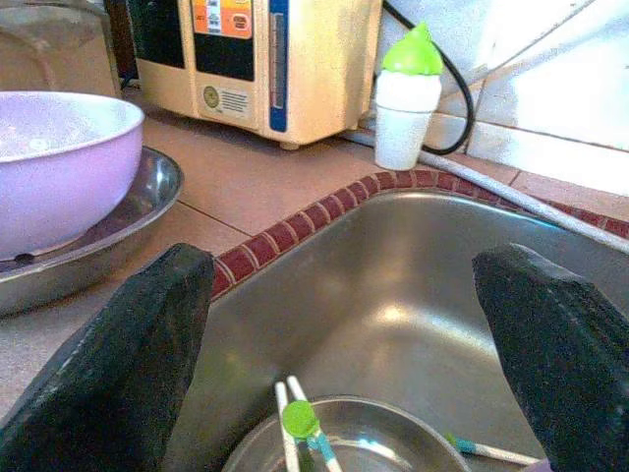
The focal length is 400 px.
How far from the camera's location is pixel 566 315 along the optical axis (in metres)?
0.067

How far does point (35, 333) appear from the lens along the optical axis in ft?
0.543

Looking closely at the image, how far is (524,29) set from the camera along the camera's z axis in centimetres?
34.5

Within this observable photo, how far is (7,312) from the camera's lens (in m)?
0.163

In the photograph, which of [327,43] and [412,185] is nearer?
[327,43]

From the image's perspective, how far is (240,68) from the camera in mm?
328

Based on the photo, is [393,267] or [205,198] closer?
[205,198]

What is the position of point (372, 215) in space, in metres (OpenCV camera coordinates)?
(0.050, -0.013, 0.328)

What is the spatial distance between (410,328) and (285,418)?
0.479ft

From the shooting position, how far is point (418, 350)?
34.9cm

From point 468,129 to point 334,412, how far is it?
0.914ft

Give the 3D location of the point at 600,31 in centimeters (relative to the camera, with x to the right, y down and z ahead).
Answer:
(23.4, -16.2, 31.8)

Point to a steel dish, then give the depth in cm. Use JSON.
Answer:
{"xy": [344, 456], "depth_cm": 26.3}

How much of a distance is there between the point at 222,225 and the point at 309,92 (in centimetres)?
13.8

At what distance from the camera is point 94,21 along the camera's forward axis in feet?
1.091

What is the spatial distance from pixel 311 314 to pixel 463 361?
0.150 metres

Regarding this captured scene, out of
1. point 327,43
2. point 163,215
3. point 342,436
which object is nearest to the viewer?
point 163,215

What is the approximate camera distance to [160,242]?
228 millimetres
